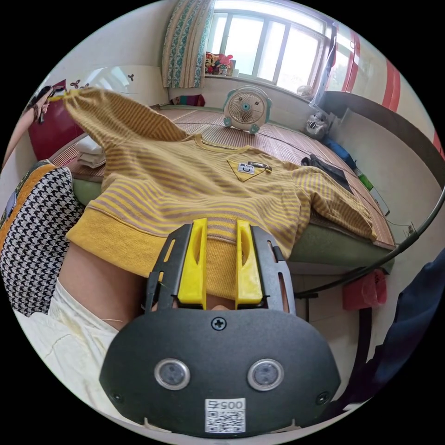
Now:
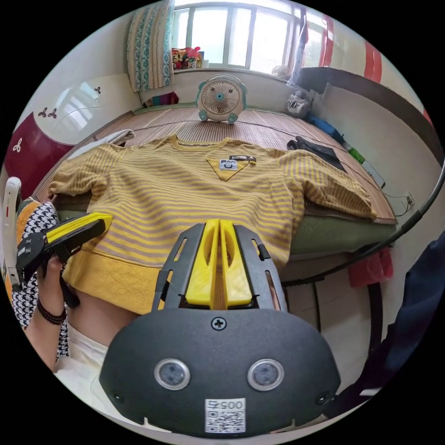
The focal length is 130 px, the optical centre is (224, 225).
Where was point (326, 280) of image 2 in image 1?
[319, 298]
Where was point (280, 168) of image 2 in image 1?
[293, 179]
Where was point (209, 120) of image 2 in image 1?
[232, 127]
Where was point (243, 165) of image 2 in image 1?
[259, 171]
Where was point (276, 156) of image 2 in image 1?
[290, 169]
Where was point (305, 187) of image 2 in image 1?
[313, 198]
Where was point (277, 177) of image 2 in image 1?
[289, 186]
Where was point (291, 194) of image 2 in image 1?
[299, 202]
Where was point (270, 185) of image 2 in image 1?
[282, 191]
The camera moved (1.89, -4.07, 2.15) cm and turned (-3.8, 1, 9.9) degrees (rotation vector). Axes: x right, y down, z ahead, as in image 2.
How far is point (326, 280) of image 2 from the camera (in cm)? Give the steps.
Match in image 1: (319, 298)
Lens distortion: too large to triangulate
Estimated depth ≈ 69.1 cm
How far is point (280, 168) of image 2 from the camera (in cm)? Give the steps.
Match in image 1: (293, 179)
Lens distortion: too large to triangulate
Estimated depth ≈ 35.9 cm
